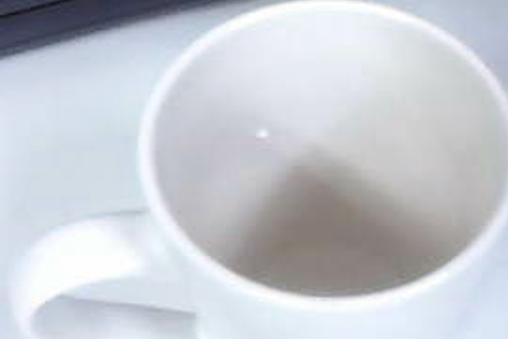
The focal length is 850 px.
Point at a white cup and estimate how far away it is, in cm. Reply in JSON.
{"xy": [330, 149], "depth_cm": 25.3}
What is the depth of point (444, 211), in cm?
23.9
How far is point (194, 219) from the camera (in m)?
0.212
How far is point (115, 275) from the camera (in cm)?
19.7
